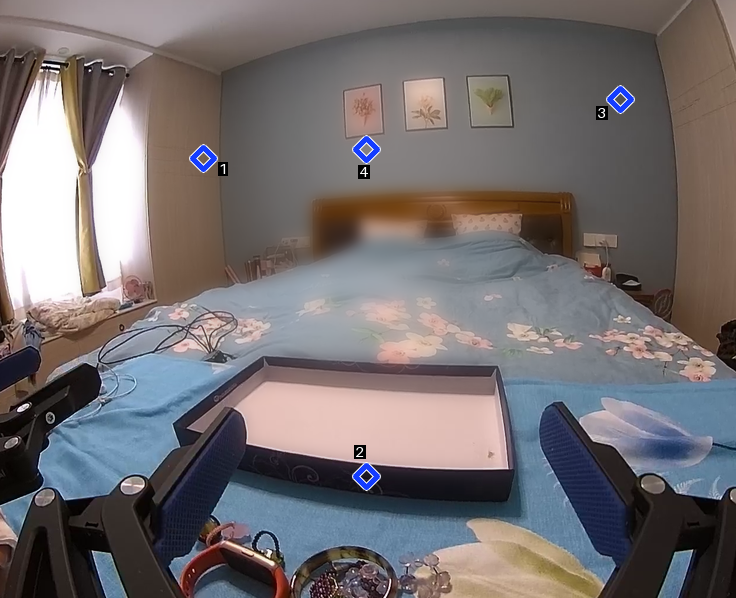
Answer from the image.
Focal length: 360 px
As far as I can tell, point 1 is 2.66 metres from the camera.
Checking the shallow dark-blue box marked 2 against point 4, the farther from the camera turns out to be point 4.
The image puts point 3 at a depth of 1.76 metres.
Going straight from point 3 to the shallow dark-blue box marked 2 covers 2.75 metres.
